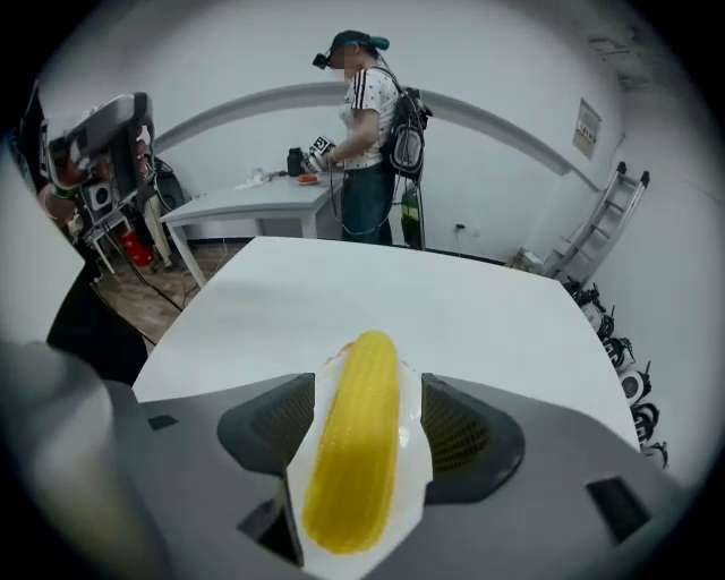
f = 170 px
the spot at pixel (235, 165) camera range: 125.4 cm.
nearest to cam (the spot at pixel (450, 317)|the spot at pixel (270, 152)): The spot at pixel (450, 317).
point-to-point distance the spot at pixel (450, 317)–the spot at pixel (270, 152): 187.5 cm.
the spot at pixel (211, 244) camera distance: 182.7 cm.
